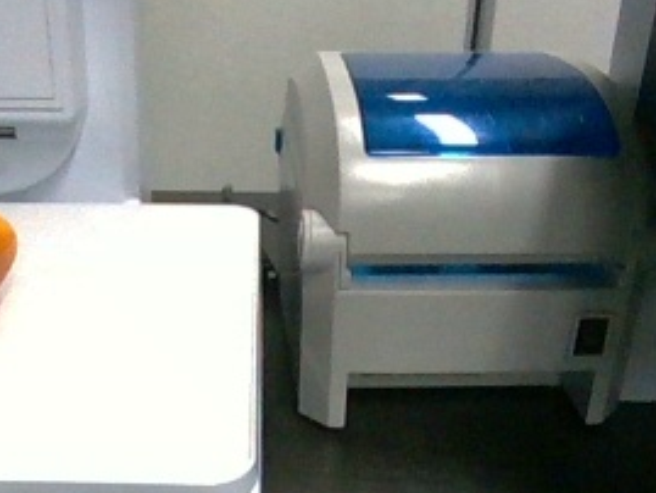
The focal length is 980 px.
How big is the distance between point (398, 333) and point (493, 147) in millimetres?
101

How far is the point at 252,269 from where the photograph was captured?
0.505 meters

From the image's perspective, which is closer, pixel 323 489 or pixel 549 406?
pixel 323 489

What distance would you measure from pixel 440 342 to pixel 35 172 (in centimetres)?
29.6

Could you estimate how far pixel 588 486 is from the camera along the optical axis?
0.495 meters

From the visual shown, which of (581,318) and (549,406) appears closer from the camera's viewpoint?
(581,318)

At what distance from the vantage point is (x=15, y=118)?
60.3 cm

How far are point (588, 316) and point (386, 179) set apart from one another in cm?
12.8

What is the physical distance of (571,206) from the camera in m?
0.500

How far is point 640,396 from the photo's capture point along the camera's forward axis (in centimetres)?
56.6

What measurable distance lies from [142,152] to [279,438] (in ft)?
0.814

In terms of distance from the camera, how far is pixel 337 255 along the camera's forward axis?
488 millimetres

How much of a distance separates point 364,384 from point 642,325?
0.150 meters

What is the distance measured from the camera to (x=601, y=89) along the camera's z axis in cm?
53.4

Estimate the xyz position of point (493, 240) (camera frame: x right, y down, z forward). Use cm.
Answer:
(8.0, -0.2, 49.8)

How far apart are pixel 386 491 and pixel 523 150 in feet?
0.585

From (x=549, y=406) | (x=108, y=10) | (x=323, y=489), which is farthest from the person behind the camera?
(x=108, y=10)

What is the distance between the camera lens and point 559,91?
1.725 ft

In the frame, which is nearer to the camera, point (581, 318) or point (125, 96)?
point (581, 318)

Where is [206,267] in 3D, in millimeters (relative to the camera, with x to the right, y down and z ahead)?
(-62, 11, 504)

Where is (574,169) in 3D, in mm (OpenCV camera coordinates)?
(117, -35, 500)

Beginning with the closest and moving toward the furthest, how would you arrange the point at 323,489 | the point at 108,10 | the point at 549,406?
1. the point at 323,489
2. the point at 549,406
3. the point at 108,10

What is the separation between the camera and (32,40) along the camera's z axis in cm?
58.6
